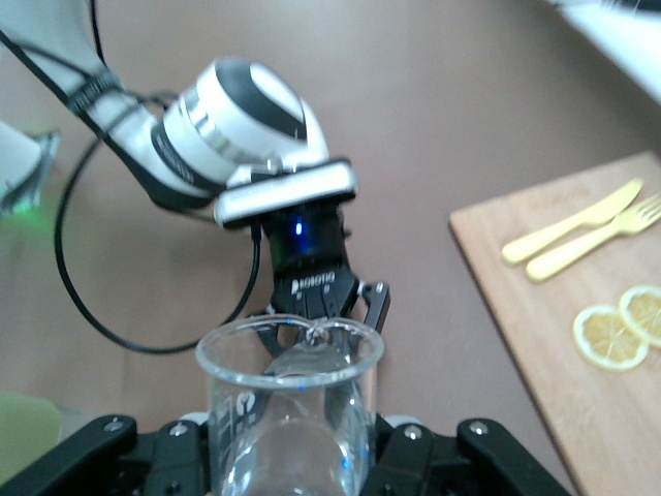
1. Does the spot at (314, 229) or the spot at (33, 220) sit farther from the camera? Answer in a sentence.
From the camera's viewpoint, the farther of the spot at (314, 229) and the spot at (33, 220) is the spot at (33, 220).
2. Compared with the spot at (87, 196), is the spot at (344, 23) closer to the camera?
nope
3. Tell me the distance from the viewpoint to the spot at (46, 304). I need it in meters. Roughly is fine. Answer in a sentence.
The spot at (46, 304) appears at a camera distance of 0.55 metres.
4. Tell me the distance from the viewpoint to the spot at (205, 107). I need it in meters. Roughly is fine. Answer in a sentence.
The estimated depth of the spot at (205, 107) from the camera is 0.33 metres.
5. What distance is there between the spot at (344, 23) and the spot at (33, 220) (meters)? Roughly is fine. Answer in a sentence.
Measured in 3D, the distance from the spot at (344, 23) to the spot at (33, 220) is 0.65 metres.
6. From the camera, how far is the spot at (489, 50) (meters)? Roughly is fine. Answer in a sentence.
Measured from the camera, the spot at (489, 50) is 0.63 metres away.
